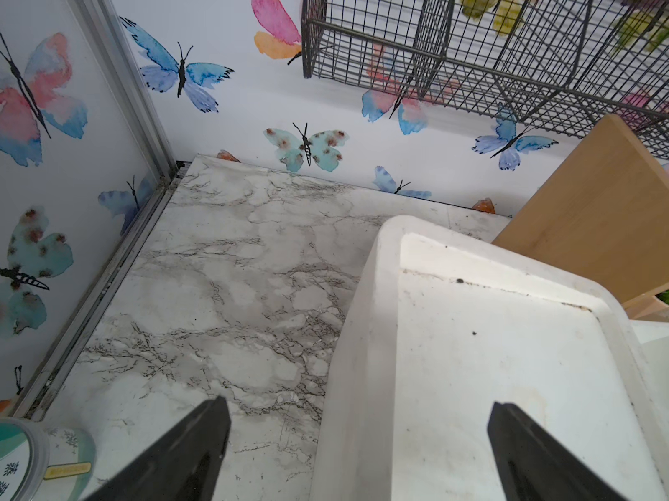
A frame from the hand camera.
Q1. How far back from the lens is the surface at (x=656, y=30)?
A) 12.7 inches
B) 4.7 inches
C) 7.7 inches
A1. A

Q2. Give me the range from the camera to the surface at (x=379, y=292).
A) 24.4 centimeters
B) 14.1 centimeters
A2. B

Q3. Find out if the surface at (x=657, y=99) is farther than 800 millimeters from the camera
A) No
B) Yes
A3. A

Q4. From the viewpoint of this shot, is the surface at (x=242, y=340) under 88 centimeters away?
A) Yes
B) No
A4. A

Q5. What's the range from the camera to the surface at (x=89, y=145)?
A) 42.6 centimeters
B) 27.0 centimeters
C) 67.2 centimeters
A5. A

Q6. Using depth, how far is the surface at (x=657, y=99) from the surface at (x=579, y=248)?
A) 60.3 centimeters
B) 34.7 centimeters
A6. B

